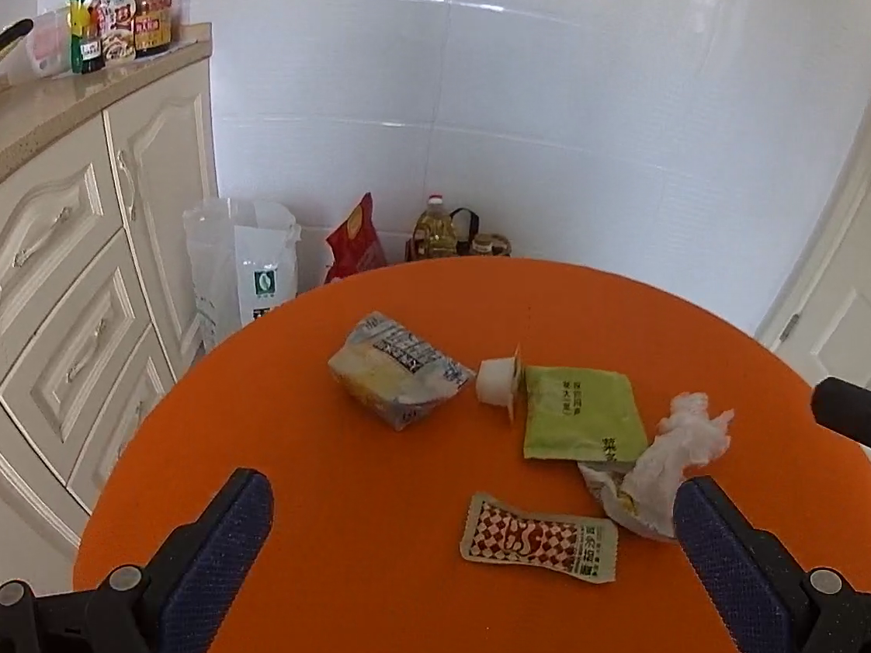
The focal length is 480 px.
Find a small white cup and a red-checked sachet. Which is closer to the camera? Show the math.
Small white cup: at (497, 390), depth ≈ 32.3 cm
Red-checked sachet: at (539, 539), depth ≈ 24.7 cm
Comparison: 24.7 < 32.3
Closer: red-checked sachet
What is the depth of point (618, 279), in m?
0.47
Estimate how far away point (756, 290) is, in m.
1.28
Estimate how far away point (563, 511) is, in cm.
26.3
